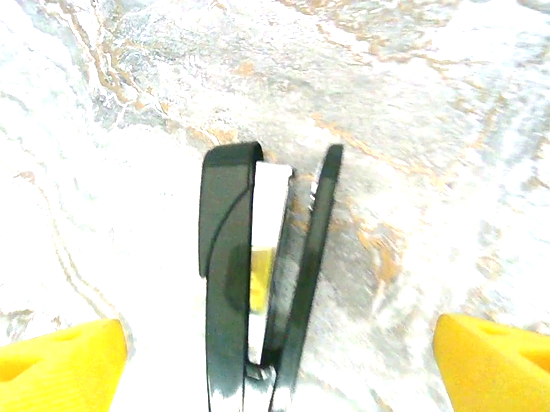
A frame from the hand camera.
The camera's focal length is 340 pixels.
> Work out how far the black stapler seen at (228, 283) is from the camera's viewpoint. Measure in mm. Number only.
148
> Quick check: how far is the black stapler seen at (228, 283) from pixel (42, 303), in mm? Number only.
125
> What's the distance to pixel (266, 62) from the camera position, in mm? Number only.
178
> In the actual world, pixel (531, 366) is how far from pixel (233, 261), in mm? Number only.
108
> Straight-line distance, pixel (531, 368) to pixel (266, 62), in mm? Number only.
166
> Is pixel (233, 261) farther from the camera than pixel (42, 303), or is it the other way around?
pixel (42, 303)
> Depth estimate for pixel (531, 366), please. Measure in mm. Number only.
64
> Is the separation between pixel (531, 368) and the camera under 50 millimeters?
No
